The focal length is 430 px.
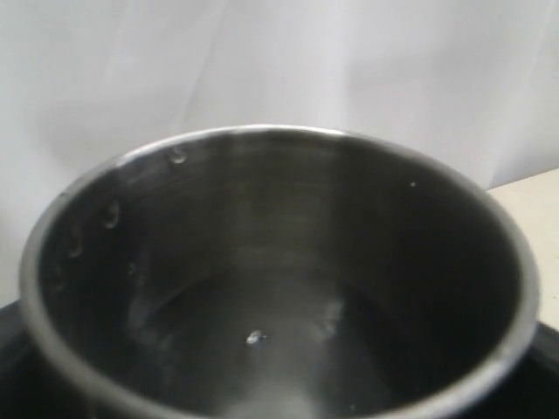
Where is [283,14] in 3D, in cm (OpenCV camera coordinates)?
(0.3, -9.3, 22.8)

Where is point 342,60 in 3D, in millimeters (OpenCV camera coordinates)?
(39, -78, 260)

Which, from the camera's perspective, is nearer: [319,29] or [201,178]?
[201,178]

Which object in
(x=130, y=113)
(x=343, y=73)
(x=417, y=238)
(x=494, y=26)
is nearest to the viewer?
(x=417, y=238)

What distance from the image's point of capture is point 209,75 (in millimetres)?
225

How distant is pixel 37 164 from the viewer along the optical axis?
0.208 m

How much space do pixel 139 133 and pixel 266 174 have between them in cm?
12.2

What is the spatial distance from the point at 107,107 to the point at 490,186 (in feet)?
1.094

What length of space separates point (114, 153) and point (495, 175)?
326mm

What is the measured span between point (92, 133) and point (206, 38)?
0.074 metres

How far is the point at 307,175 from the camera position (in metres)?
0.127

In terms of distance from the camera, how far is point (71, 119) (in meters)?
0.206

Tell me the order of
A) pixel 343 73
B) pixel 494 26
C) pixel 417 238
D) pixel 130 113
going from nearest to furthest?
pixel 417 238, pixel 130 113, pixel 343 73, pixel 494 26

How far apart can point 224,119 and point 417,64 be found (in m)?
0.139

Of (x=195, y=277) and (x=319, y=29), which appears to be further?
(x=319, y=29)

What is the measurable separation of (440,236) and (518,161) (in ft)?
1.123

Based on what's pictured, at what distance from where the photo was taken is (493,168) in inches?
15.12

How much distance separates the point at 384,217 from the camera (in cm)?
12.2

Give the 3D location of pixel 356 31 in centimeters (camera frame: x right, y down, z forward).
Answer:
(4.7, -9.4, 25.6)

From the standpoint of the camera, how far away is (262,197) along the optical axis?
0.428ft

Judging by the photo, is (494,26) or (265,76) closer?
(265,76)

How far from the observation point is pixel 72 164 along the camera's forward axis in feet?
0.709

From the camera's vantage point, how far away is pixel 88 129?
0.212 meters
